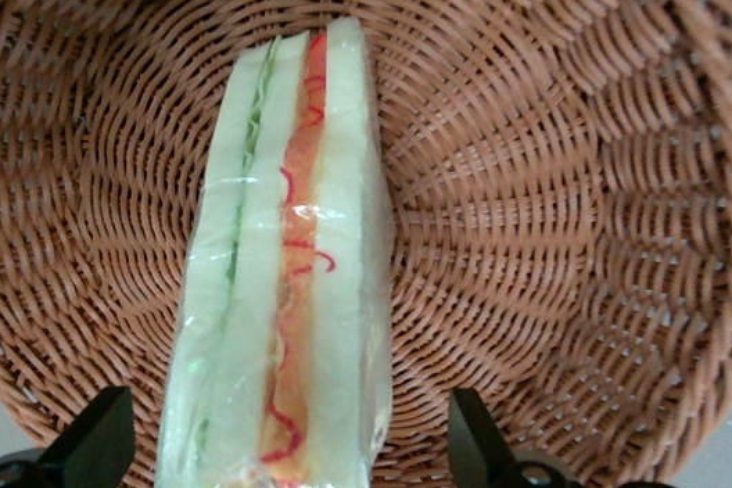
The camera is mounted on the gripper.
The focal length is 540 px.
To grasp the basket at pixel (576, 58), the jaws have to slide right.
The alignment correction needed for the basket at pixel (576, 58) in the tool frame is 94 millimeters to the right and 104 millimeters up.
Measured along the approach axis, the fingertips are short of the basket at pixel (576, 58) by 35 millimeters.
